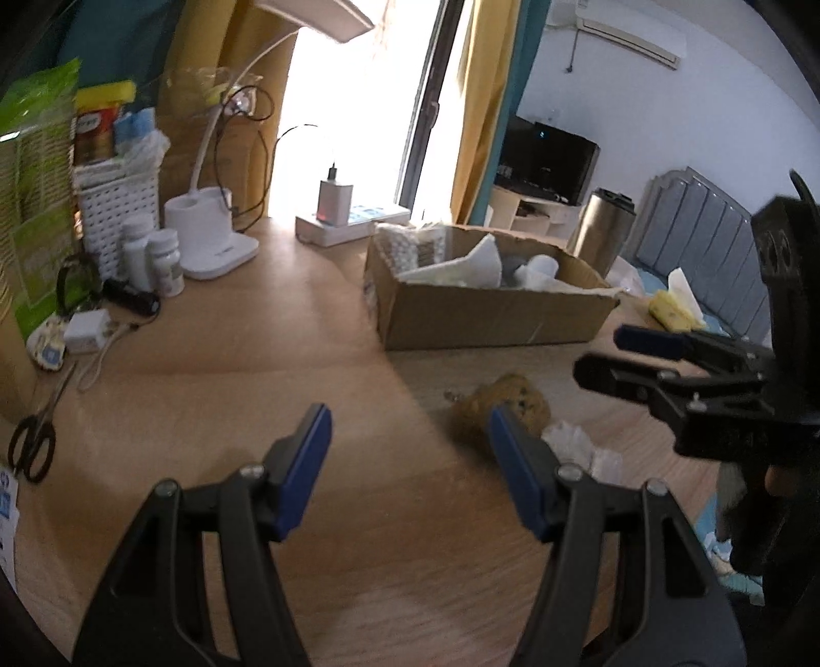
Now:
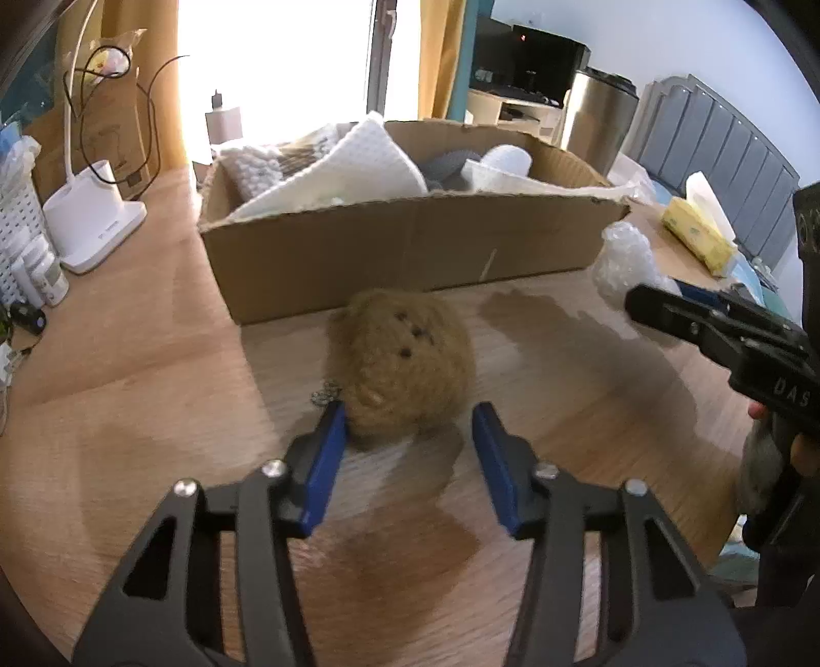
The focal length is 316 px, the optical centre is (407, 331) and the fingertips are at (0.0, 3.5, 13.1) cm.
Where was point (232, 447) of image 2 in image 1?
[395, 422]
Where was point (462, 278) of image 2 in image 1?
[519, 340]
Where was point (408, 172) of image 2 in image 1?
[498, 272]
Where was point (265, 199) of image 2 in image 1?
[420, 272]
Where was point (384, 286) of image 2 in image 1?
[477, 340]
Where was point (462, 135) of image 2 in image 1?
[515, 245]
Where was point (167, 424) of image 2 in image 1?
[333, 406]
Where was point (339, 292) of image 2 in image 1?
[454, 338]
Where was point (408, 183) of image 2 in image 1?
[494, 279]
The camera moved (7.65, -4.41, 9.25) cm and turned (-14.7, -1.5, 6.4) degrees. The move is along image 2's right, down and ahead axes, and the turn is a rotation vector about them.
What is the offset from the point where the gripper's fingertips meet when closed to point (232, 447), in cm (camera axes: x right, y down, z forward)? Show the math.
In image 1: (395, 422)
Lens distortion: too large to triangulate
Depth ≈ 11.4 cm
Right of the camera ≈ -7.5 cm
Down from the camera ≈ 5.0 cm
Offset = (right, down, depth) − fingertips = (-7.5, 5.0, 11.4) − (0.0, 3.5, 13.1) = (-7.5, 1.5, -1.7) cm
Would the fingertips close on that exact spot? no
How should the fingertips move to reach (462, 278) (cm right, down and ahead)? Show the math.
In image 1: (519, 340)
Lens distortion: too large to triangulate
Depth ≈ 17.7 cm
Right of the camera = (x − centre x) × depth ÷ focal length = (462 − 407) × 17.7 ÷ 316 = 3.1 cm
Down from the camera = (y − centre y) × depth ÷ focal length = (278 − 331) × 17.7 ÷ 316 = -3.0 cm
Offset = (right, down, depth) − fingertips = (3.1, -3.0, 17.7) − (0.0, 3.5, 13.1) = (3.1, -6.5, 4.6) cm
Would the fingertips close on that exact spot? no
